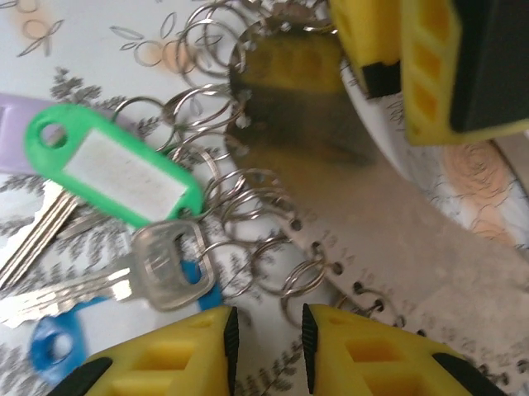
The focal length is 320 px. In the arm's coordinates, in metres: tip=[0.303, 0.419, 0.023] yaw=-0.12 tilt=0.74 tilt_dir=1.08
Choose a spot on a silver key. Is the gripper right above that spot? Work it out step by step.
Silver key: at (169, 265)
Where the gripper would land: (263, 317)
Error right in the image: about -0.029 m
Error up in the image: about 0.017 m
Image right, in the arm's axes = (cos(yaw), sin(yaw)) = (cos(-0.12), sin(-0.12)) = (0.993, -0.120)
Image up, in the arm's axes = (-sin(yaw), cos(yaw)) = (0.120, 0.993)
Move = error right * image right + error up * image up = -0.029 * (0.993, -0.120) + 0.017 * (0.120, 0.993) = (-0.027, 0.020) m
Target = tip + move = (0.303, 0.419) + (-0.027, 0.020) = (0.276, 0.439) m
Length of the move = sqrt((-0.027)^2 + 0.020^2) = 0.034 m
Lined up (within 0.02 m)? 0.034 >= 0.02, so no
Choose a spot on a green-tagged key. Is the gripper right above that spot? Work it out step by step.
Green-tagged key: at (107, 165)
Where the gripper would land: (263, 317)
Error right in the image: about -0.047 m
Error up in the image: about 0.043 m
Image right, in the arm's axes = (cos(yaw), sin(yaw)) = (cos(-0.12), sin(-0.12)) = (0.993, -0.120)
Image up, in the arm's axes = (-sin(yaw), cos(yaw)) = (0.120, 0.993)
Move = error right * image right + error up * image up = -0.047 * (0.993, -0.120) + 0.043 * (0.120, 0.993) = (-0.042, 0.048) m
Target = tip + move = (0.303, 0.419) + (-0.042, 0.048) = (0.261, 0.467) m
Length of the move = sqrt((-0.042)^2 + 0.048^2) = 0.064 m
Lined up (within 0.02 m)? 0.064 >= 0.02, so no
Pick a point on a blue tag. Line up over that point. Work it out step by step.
Blue tag: at (50, 342)
Where the gripper would land: (263, 317)
Error right in the image: about -0.058 m
Error up in the image: about -0.004 m
Image right, in the arm's axes = (cos(yaw), sin(yaw)) = (cos(-0.12), sin(-0.12)) = (0.993, -0.120)
Image up, in the arm's axes = (-sin(yaw), cos(yaw)) = (0.120, 0.993)
Move = error right * image right + error up * image up = -0.058 * (0.993, -0.120) + (-0.004) * (0.120, 0.993) = (-0.058, 0.003) m
Target = tip + move = (0.303, 0.419) + (-0.058, 0.003) = (0.245, 0.422) m
Length of the move = sqrt((-0.058)^2 + 0.003^2) = 0.058 m
Already lined up (within 0.02 m)? 0.058 >= 0.02, so no
